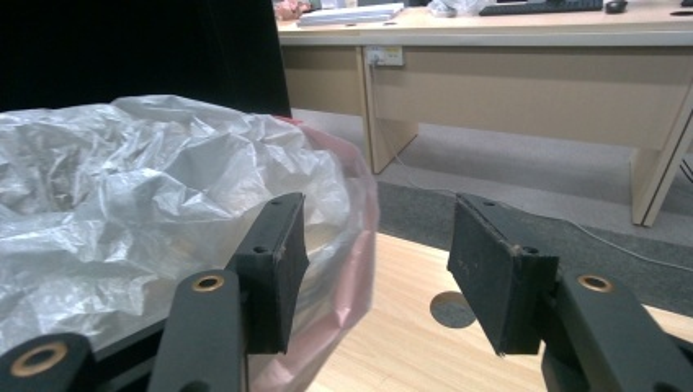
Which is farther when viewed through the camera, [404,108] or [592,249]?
[404,108]

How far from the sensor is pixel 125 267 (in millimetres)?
133

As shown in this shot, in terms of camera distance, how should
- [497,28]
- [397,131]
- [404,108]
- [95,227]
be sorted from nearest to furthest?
1. [95,227]
2. [497,28]
3. [404,108]
4. [397,131]

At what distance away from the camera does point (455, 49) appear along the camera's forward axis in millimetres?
1365

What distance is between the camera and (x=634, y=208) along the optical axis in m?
1.39

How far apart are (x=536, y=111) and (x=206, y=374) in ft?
5.05

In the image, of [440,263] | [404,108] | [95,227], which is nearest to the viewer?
[95,227]

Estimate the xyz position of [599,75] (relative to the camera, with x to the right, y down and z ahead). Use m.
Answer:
(0.852, -0.406, 1.187)

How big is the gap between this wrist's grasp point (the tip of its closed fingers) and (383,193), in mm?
1641

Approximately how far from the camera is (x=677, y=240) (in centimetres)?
127.9

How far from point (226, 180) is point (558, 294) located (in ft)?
0.47

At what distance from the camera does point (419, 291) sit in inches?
15.93

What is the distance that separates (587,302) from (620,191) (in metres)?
1.89

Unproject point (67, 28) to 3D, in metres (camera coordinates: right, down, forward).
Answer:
(-0.809, -0.488, 1.026)

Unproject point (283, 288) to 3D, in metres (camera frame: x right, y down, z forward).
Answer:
(-0.014, 0.020, 0.077)

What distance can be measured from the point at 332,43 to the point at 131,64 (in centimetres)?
80.9

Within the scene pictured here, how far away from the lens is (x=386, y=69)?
1.55 meters

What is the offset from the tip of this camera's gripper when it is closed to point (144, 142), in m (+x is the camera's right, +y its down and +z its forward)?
(-0.113, -0.034, 0.070)

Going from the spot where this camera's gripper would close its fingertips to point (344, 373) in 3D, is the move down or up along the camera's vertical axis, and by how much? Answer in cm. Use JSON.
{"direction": "down", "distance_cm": 16.1}

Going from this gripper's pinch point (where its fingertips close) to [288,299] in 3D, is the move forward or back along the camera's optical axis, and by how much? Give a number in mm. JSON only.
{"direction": "back", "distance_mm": 31}

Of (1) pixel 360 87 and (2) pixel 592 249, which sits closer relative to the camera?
(2) pixel 592 249

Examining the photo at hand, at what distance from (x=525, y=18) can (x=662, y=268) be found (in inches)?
39.20

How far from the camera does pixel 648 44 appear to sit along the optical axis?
1.07 m

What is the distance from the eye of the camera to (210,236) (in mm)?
150

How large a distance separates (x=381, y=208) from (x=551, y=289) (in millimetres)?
1578

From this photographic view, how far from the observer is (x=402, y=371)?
1.083ft

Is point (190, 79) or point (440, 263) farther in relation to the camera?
point (190, 79)
